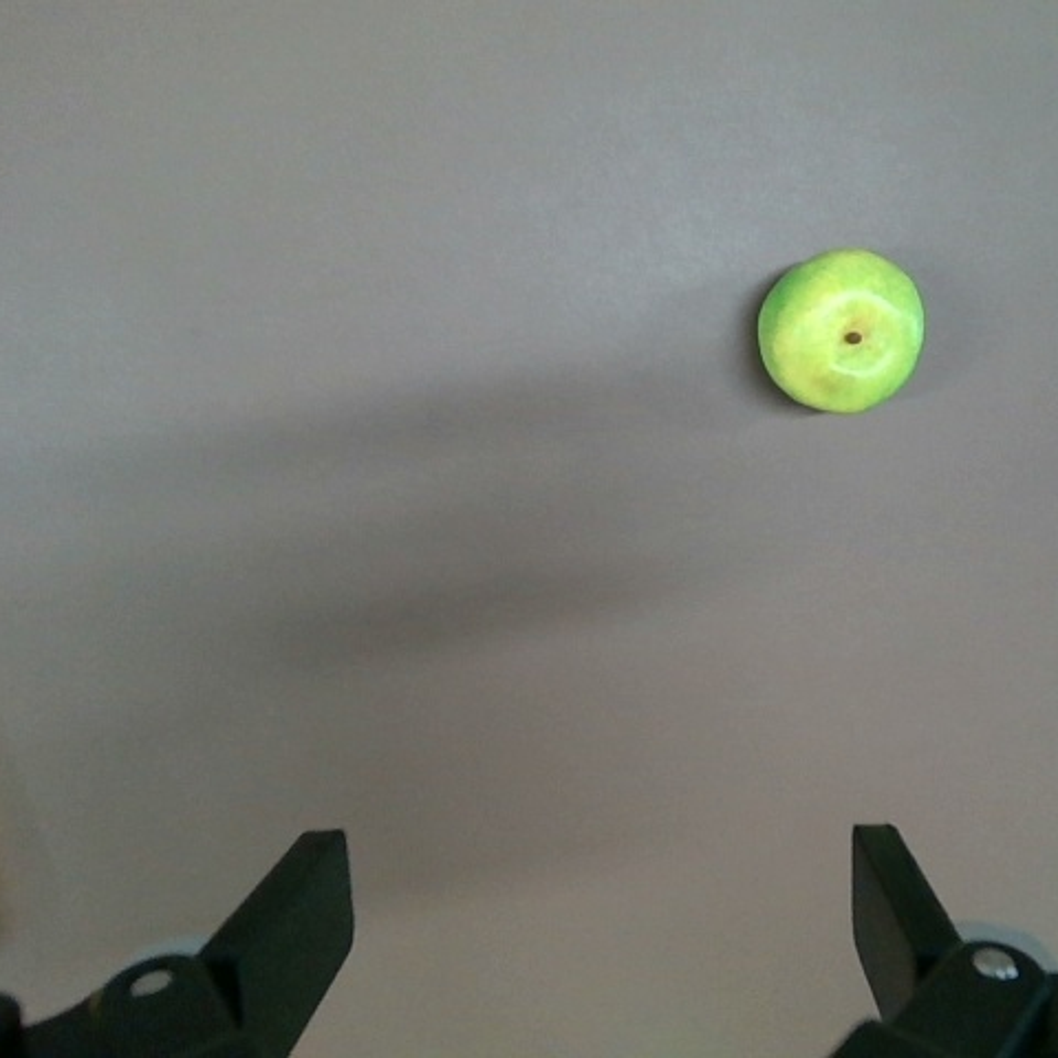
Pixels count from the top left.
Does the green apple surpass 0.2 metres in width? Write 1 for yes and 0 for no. 0
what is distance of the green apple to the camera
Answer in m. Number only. 0.412
